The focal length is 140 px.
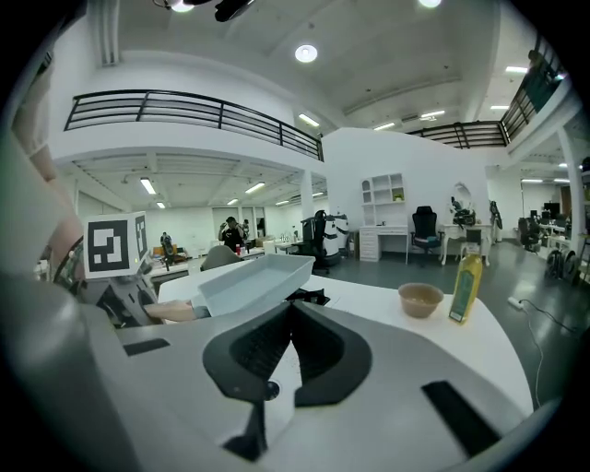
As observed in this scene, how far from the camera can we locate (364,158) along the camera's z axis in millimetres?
3053

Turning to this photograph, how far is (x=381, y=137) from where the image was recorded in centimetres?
267.4

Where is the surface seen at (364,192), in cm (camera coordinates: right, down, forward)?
(167.0, -101.0, 306.8)

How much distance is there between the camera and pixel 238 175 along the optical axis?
11.533 feet

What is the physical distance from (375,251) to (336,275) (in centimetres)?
112.4

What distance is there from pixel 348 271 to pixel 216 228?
6.556 meters

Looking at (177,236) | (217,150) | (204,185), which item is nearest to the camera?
(217,150)

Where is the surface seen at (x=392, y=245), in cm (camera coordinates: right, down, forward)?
(239.8, 28.5, 302.4)

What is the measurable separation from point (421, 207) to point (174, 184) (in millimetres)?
6448

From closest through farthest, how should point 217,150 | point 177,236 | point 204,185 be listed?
point 217,150, point 204,185, point 177,236

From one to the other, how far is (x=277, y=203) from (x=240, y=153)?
4.748 metres

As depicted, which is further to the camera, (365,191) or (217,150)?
(365,191)

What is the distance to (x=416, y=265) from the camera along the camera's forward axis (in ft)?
7.125

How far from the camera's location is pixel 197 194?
4.537 meters

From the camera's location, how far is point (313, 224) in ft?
9.439

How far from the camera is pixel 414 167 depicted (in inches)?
91.40

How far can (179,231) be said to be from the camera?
213.12 inches

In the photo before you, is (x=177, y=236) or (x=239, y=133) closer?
(x=239, y=133)

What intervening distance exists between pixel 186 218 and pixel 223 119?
526.7 cm

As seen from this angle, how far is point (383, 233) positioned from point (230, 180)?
4291mm

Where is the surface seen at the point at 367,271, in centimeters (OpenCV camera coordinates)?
(134.9, 69.8, 238.3)

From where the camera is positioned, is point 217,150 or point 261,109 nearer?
point 217,150

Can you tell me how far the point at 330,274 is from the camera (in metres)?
2.492
